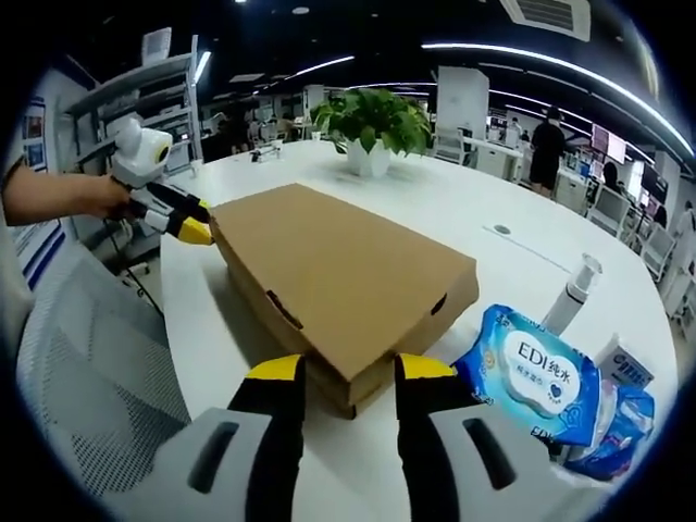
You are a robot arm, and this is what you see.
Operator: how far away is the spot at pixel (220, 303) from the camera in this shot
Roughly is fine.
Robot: Approx. 10 in
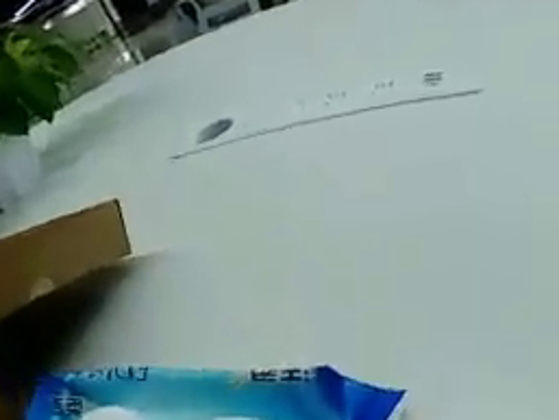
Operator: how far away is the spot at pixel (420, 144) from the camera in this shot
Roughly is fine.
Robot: Approx. 11 in
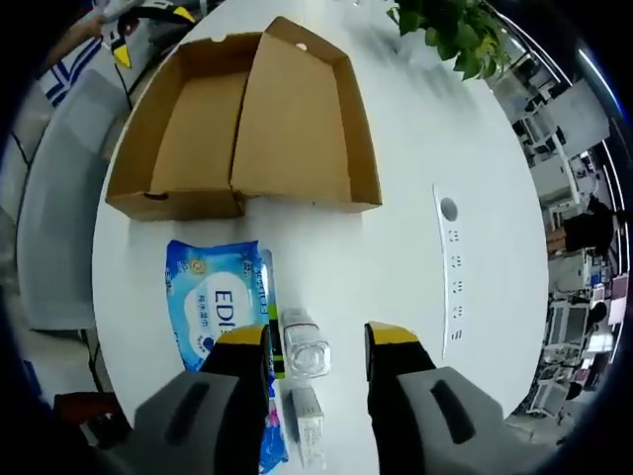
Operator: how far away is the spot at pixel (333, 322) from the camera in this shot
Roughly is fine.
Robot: Approx. 9 in
